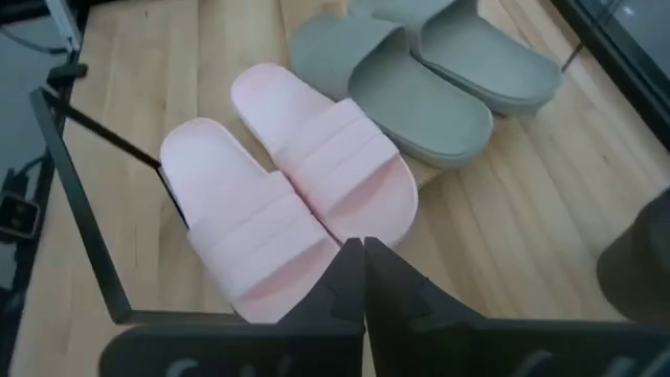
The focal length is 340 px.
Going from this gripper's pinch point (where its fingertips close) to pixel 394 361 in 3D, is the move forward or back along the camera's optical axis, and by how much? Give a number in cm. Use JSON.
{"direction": "back", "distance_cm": 3.7}

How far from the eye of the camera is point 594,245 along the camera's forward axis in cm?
34.0

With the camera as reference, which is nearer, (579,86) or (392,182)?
(392,182)

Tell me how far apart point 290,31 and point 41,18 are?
18.72 inches

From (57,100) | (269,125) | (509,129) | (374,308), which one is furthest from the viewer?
(509,129)

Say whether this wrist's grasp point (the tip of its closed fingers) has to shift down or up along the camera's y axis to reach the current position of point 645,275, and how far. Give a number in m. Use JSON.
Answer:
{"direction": "down", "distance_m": 0.043}

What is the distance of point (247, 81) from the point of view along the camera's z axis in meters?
0.372

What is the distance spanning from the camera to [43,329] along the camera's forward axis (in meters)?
0.350

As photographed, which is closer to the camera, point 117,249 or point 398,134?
point 398,134

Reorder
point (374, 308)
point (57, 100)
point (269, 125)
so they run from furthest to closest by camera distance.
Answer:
point (269, 125)
point (57, 100)
point (374, 308)

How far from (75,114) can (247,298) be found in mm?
213

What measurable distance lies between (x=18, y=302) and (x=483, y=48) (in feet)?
1.883

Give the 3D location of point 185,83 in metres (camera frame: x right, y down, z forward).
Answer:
(-0.214, -0.158, 0.494)

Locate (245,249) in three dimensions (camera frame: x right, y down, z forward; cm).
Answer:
(-6.7, 4.5, 26.1)

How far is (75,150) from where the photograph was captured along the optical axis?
1.507 feet

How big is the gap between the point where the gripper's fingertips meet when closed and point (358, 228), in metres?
0.180

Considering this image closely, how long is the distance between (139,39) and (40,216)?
31.7 centimetres

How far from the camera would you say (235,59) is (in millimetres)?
505

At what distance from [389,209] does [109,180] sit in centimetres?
36.0

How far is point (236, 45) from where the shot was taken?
1.705 ft

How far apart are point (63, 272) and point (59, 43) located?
42.2 cm

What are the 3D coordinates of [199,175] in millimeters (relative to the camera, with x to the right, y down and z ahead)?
(-126, -15, 323)

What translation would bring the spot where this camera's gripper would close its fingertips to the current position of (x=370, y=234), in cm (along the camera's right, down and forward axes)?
(2.1, 1.7, 17.6)

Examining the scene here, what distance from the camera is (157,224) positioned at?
0.392m

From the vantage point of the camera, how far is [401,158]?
12.49 inches

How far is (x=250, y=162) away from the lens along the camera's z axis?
328 millimetres

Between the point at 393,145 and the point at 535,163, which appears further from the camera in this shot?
the point at 535,163
